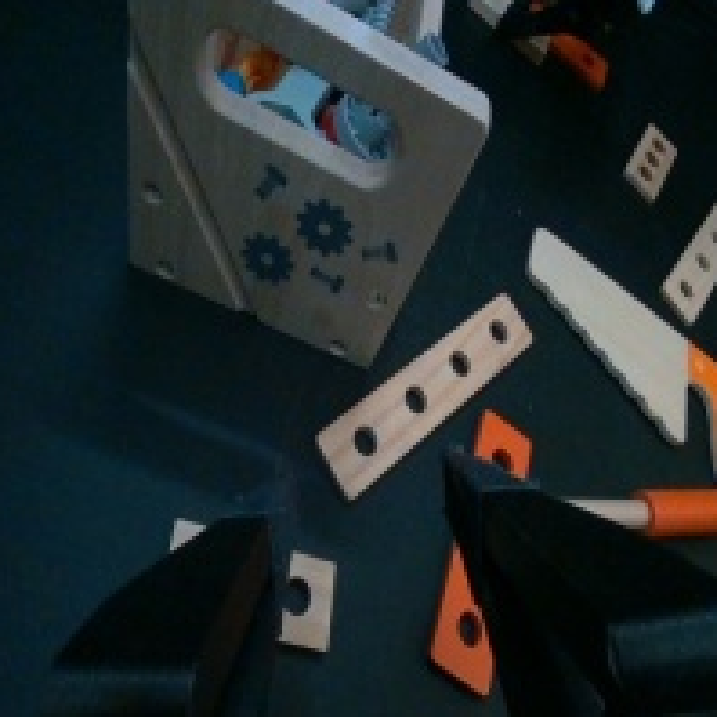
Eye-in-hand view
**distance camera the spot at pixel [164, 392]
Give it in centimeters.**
About 27.7 centimeters

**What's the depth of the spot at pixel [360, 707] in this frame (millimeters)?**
About 253 millimeters

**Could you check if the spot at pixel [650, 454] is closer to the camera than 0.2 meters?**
No

